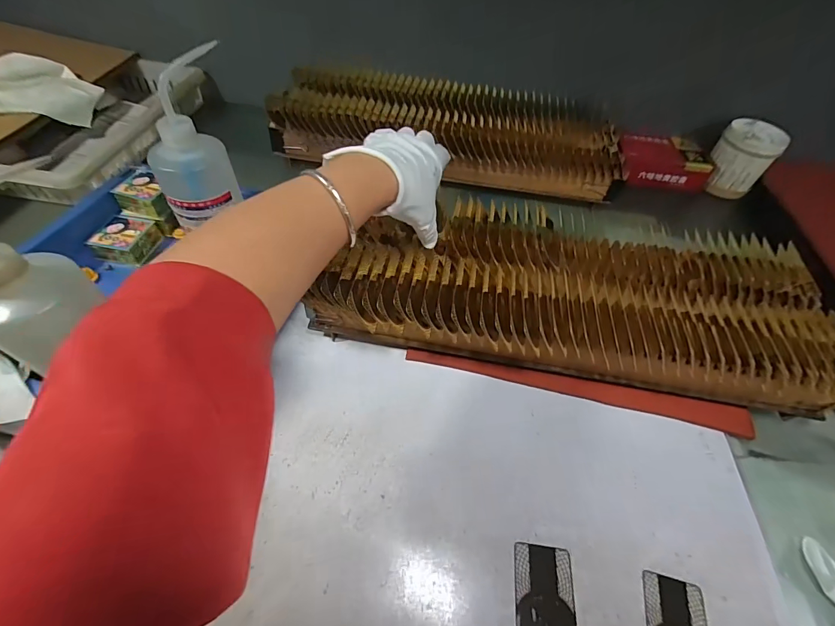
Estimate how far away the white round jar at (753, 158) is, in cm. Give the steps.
Edge pixels: (767, 122), (713, 195)
Actual span: about 16.5 cm
Span in pixels = sqrt((767 - 713)^2 + (195 - 122)^2) = 91 px
Focal length: about 390 px
Distance from the camera = focal length * actual span / span in pixels = 390 * 16.5 / 91 = 70.7 cm
